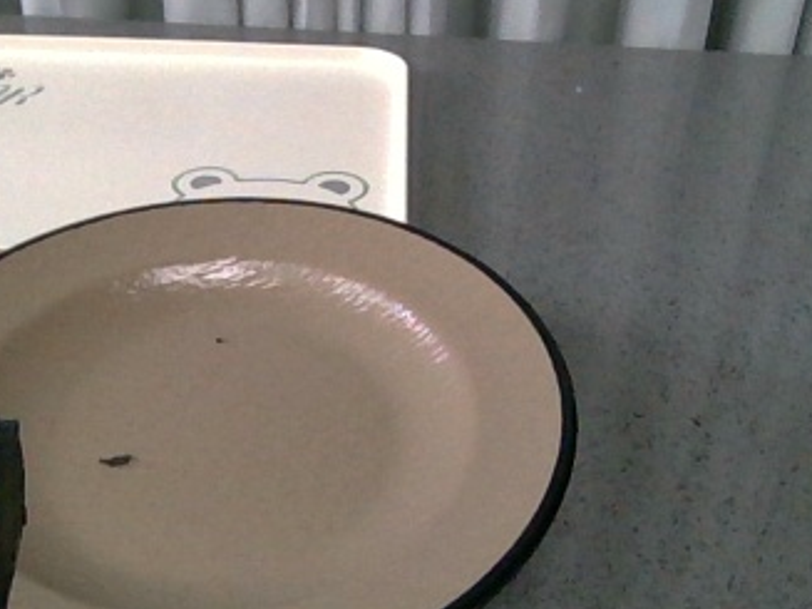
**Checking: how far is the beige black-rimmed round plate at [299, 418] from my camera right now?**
34.4 centimeters

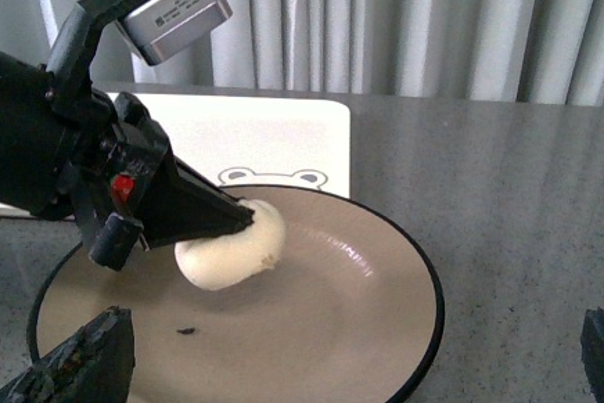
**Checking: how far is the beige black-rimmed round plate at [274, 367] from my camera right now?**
30.3 centimeters

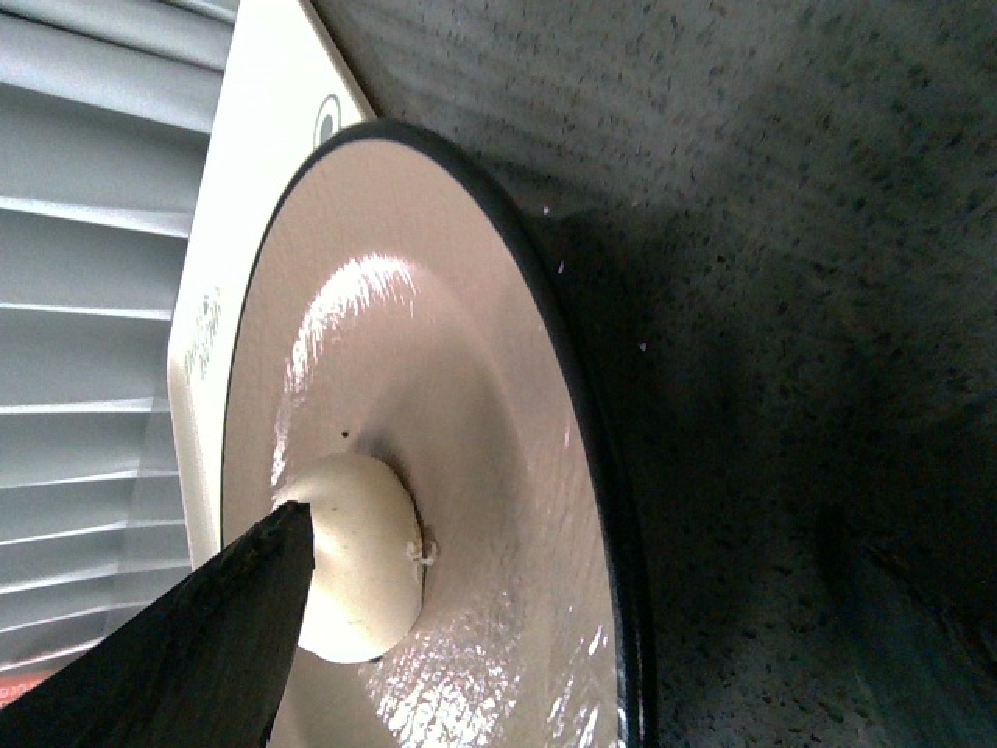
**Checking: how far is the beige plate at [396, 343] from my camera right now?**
18.0 centimeters

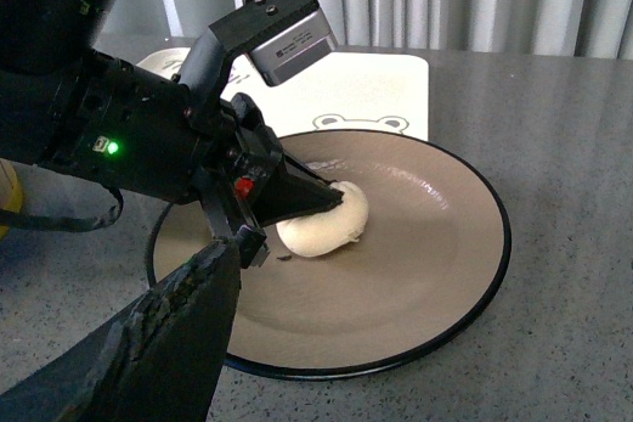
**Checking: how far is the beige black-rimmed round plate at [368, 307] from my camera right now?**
29.1 centimeters

